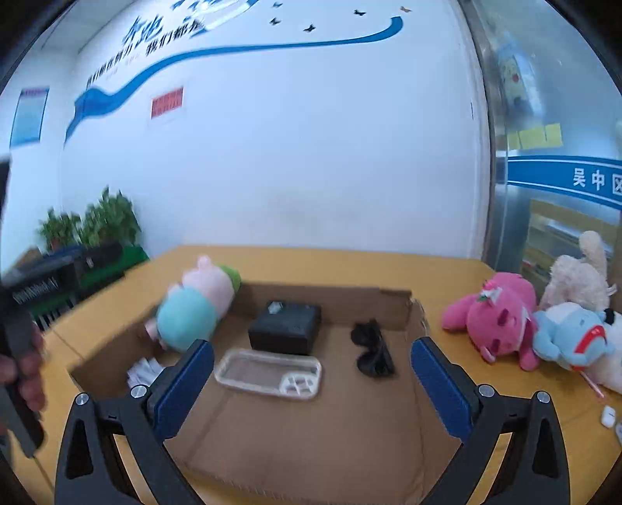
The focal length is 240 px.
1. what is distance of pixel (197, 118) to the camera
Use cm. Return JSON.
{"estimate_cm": 82.2}
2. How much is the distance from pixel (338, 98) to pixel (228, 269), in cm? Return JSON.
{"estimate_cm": 74.7}
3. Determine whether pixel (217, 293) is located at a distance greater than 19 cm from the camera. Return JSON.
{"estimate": true}
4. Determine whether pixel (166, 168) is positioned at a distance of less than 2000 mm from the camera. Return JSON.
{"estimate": true}
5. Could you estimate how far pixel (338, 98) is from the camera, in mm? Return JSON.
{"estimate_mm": 723}
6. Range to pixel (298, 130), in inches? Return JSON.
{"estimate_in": 31.2}
